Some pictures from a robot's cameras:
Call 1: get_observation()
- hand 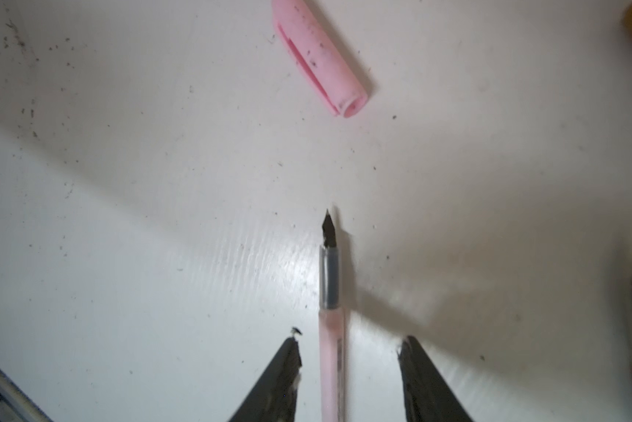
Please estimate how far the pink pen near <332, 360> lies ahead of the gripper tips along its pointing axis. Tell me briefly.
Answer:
1.7cm more.
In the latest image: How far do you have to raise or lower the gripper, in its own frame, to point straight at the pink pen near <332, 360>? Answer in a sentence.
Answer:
I'd say 3.0cm down.
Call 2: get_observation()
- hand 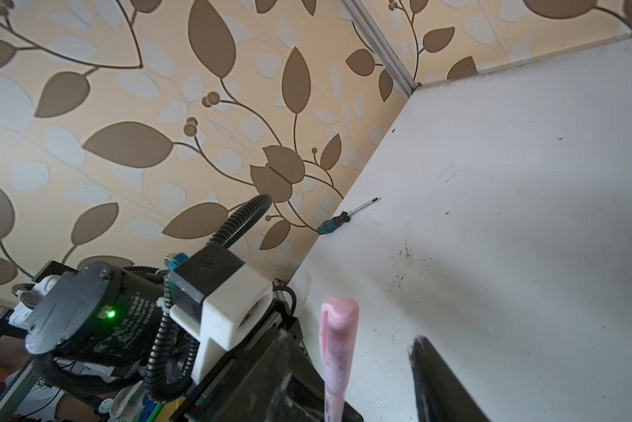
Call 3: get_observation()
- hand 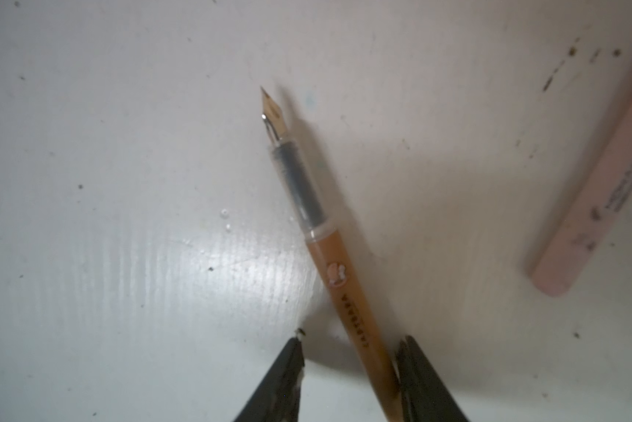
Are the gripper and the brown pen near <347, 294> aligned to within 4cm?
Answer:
Yes.
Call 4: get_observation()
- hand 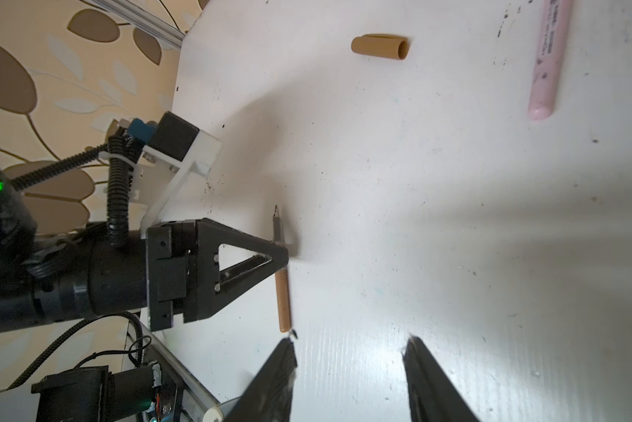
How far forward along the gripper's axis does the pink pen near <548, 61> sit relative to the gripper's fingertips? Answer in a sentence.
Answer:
That'd be 8.4cm.
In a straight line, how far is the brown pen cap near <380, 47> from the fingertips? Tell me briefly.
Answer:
Looks like 20.8cm.
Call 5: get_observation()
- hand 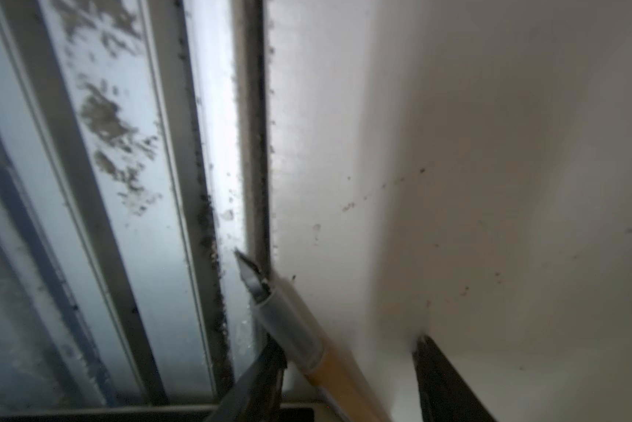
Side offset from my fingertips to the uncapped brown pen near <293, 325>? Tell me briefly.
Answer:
Approximately 1.7cm to the left.
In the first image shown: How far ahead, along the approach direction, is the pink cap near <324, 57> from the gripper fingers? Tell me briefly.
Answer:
Roughly 5.1cm.
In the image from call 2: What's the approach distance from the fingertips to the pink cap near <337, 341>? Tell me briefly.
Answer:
Close to 0.8cm.
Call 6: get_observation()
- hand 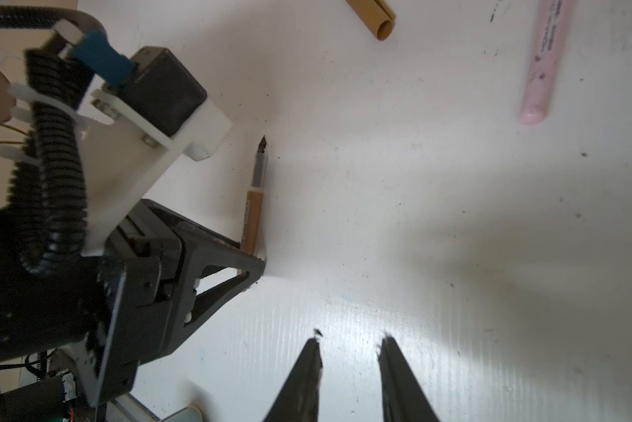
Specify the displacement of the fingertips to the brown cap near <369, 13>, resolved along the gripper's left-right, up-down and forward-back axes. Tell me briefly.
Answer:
1.5cm to the right, 12.3cm up and 13.6cm forward, gripper frame.
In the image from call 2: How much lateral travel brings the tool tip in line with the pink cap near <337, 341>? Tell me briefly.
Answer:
0.4cm to the left or so.
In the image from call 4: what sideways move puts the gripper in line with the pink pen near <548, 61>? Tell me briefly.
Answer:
For the pink pen near <548, 61>: 10.4cm to the right.
